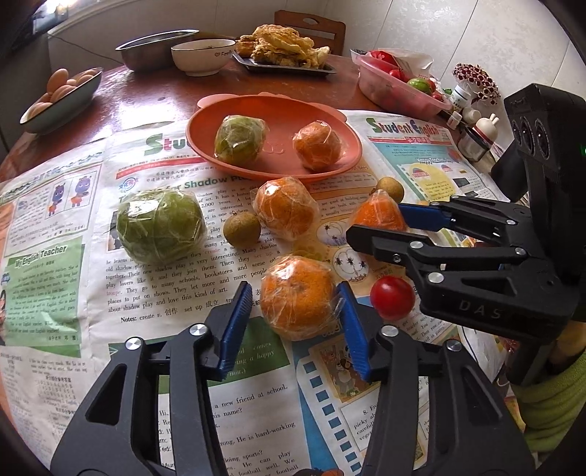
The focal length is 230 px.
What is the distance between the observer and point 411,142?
29.0 cm

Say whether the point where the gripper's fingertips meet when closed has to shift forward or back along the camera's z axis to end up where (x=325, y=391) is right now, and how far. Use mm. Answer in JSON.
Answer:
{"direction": "back", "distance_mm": 27}

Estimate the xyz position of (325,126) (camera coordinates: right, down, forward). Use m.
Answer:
(0.027, -0.088, 0.168)

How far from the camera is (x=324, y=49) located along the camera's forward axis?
36.8cm

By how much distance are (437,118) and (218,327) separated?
2.084 feet

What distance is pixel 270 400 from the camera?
9.6cm

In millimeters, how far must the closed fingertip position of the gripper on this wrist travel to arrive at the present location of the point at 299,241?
39

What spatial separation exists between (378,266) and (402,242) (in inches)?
1.79

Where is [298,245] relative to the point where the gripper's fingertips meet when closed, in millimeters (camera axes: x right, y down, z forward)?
(4, -28, 22)

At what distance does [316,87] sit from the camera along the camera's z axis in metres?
0.334

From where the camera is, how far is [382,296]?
0.124 m

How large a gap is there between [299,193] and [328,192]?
0.063 meters

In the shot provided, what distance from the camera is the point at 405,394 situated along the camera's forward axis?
0.148 feet

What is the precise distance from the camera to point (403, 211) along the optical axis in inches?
6.10

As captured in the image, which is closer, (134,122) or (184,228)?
(184,228)

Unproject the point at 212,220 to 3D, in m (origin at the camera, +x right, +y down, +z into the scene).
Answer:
(-0.055, -0.009, 0.148)

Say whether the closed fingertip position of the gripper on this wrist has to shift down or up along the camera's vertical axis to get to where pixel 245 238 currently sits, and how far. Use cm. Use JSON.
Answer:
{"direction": "up", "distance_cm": 3.2}

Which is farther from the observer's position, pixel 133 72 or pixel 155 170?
pixel 133 72

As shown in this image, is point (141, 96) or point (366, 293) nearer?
point (366, 293)

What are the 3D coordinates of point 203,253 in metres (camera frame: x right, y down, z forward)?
(-0.057, 0.012, 0.135)

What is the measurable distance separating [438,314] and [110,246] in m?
0.194

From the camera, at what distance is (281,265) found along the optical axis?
113 millimetres

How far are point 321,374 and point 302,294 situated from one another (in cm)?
5.3

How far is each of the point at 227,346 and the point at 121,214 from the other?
0.091 meters

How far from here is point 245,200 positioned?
16.3 cm

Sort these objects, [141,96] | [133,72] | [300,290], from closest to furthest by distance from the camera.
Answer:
[300,290], [141,96], [133,72]

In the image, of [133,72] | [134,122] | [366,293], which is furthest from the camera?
[133,72]
